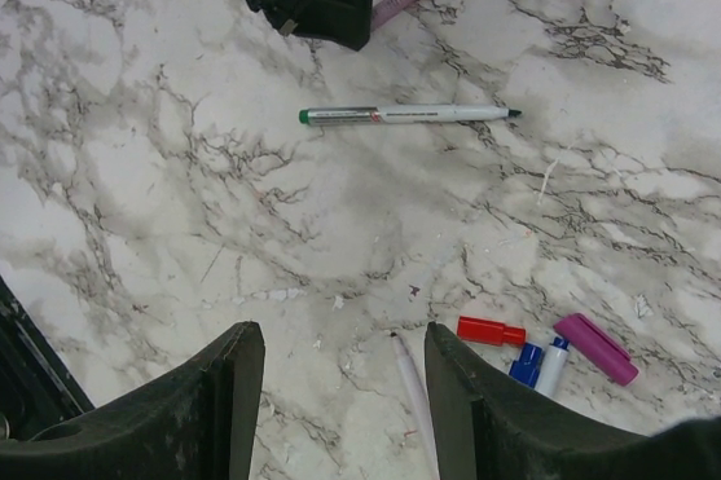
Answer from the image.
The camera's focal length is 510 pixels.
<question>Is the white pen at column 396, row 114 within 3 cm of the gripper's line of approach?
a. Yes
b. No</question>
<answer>b</answer>
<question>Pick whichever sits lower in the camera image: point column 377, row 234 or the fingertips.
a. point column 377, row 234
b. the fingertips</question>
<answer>b</answer>
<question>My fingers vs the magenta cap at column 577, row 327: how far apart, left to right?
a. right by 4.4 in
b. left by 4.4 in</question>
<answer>a</answer>
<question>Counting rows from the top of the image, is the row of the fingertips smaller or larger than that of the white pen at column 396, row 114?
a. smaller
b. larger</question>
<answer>b</answer>
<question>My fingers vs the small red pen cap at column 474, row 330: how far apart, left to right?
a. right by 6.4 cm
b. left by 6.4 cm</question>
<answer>a</answer>
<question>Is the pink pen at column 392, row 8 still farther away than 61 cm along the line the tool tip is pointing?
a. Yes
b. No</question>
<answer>b</answer>
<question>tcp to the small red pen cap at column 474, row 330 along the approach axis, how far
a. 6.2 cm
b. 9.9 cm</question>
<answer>a</answer>
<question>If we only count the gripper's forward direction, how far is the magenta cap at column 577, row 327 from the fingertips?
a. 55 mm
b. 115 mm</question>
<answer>a</answer>
